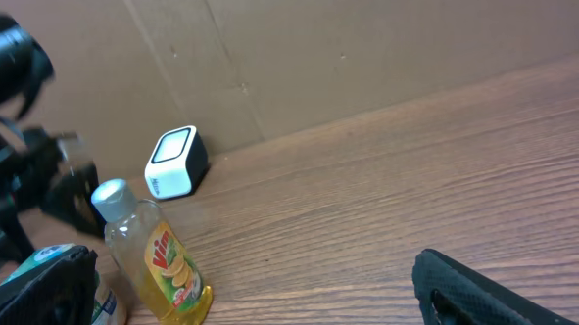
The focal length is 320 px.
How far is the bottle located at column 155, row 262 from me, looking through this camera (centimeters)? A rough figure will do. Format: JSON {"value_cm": 28}
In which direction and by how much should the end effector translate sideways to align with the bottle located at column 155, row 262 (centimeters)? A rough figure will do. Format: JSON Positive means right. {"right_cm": -10}
